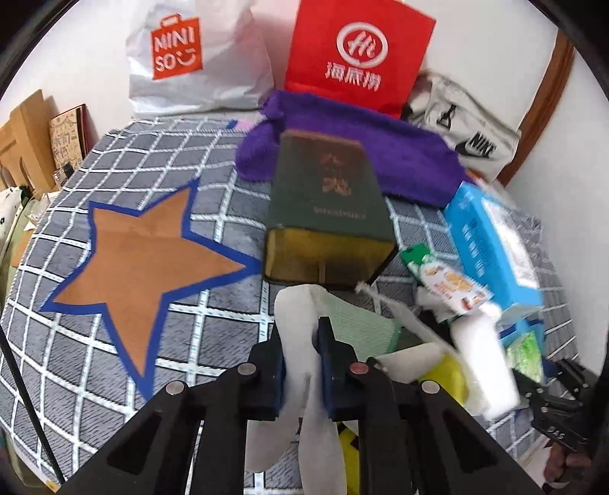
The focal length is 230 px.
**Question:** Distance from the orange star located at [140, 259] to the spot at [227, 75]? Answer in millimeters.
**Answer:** 283 millimeters

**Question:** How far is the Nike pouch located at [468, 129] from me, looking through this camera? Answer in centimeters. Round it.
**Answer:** 33 centimeters

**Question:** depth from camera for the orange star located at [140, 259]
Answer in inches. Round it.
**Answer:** 6 inches

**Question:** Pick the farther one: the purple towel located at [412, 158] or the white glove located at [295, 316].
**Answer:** the purple towel

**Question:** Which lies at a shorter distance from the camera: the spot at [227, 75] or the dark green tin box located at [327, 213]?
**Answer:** the dark green tin box located at [327, 213]

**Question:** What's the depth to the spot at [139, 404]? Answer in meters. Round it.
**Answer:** 0.10 meters

